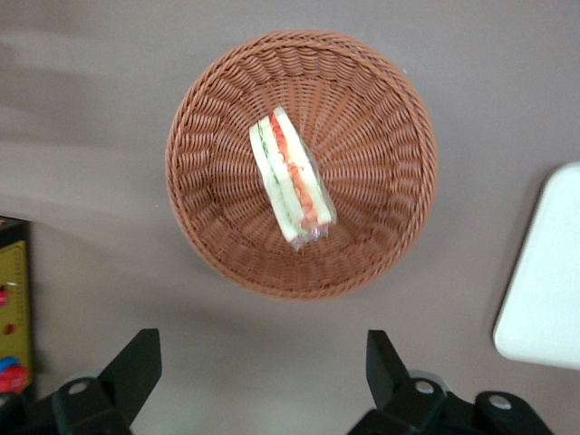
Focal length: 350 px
Which side border of the image, right or left, has less space between it and the cream tray located at [548, 272]?
Answer: right
If the hand sits mid-frame, which side of it, right or left, has less room to spare because of the round reddish-brown wicker basket located at [381, 144]?
Answer: right
Where would you grab the round reddish-brown wicker basket located at [381, 144], its left or right side, to pull it in toward the middle of the image?
Answer: left
If the cream tray located at [548, 272] were pushed to the left in the image, would it end up nearer the photo's centre?
Answer: yes
